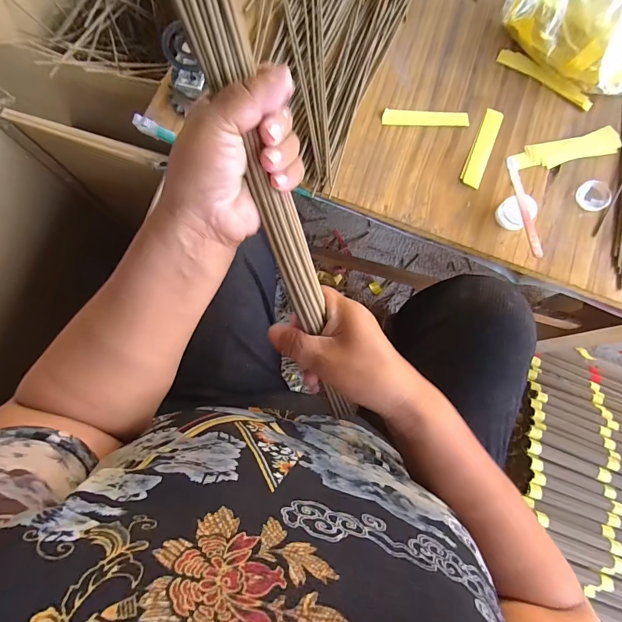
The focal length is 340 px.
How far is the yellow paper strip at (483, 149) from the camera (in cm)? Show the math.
Edges: (495, 110), (467, 186)
Real size ≈ 10.3 cm
Apparent size = √((495 - 467)² + (186 - 110)²) = 81 px
Distance = focal length · real size / apparent size = 340 · 10.3 / 81 = 43.2 cm
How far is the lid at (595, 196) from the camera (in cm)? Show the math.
Edges: (574, 196), (611, 196)
Real size ≈ 4.6 cm
Apparent size = 611 - 574 = 37 px
Distance = focal length · real size / apparent size = 340 · 4.6 / 37 = 42.3 cm
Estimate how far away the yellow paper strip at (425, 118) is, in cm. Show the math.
Edges: (381, 116), (469, 121)
Real size ≈ 11.3 cm
Apparent size = √((469 - 381)² + (121 - 116)²) = 88 px
Distance = focal length · real size / apparent size = 340 · 11.3 / 88 = 43.7 cm
